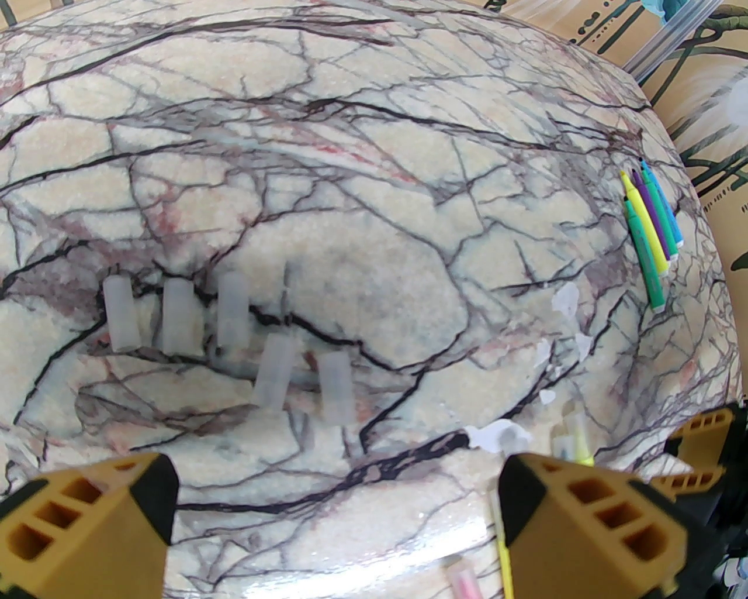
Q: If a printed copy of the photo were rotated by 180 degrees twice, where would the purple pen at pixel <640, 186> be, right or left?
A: Right.
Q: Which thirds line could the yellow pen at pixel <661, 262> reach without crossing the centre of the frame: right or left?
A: Right.
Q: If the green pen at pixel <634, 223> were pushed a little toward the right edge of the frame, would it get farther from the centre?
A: Yes.
